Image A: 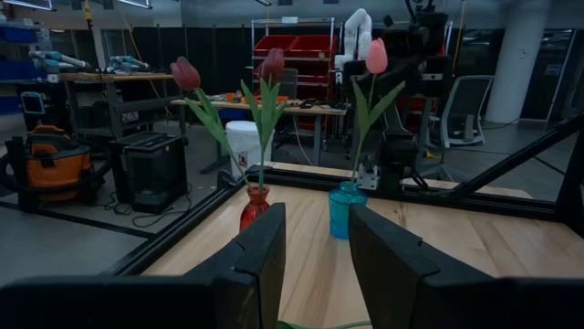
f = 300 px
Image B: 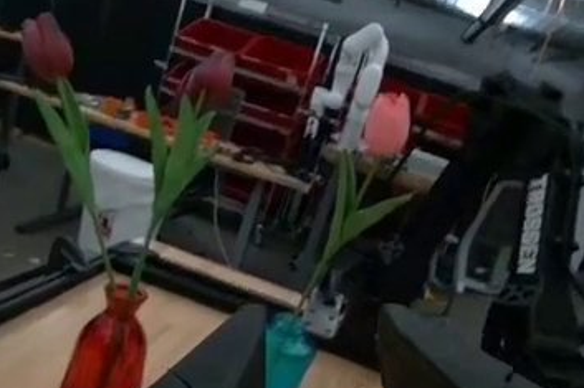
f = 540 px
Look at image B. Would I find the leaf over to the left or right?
left
